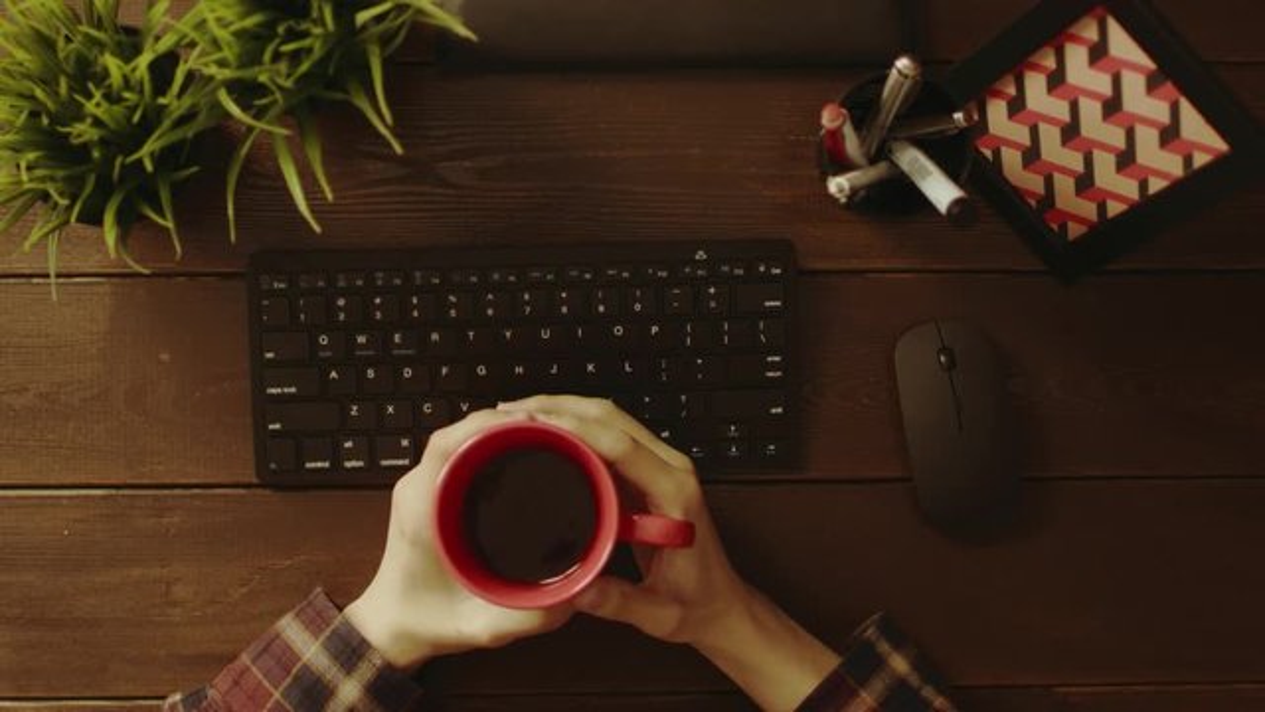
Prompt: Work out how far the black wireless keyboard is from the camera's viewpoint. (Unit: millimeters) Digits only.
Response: 751

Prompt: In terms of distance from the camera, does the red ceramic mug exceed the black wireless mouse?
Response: no

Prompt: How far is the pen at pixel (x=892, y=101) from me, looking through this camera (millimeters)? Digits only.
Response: 696

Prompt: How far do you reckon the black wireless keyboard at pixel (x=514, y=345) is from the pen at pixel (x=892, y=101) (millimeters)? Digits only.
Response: 228

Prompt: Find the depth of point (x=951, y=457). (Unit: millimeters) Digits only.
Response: 751

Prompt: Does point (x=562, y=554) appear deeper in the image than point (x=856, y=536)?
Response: no

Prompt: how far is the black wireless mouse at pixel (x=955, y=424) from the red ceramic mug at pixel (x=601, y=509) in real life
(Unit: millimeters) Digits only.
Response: 224

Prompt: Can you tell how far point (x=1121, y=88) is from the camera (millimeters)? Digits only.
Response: 721

